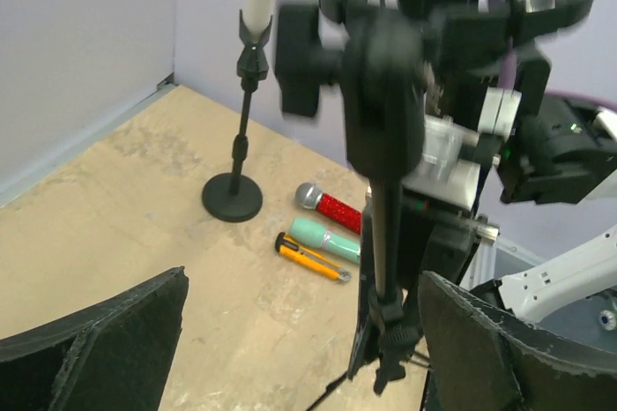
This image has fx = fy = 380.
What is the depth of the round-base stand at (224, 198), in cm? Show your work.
Physical span: about 10.7 cm
Endpoints: (202, 198), (262, 198)
Apparent span = 262 - 202 = 60 px
Depth = focal length * physical span / apparent span = 380 * 10.7 / 60 = 67.8 cm
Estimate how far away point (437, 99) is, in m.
0.240
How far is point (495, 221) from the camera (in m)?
0.831
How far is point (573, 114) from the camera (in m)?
0.290
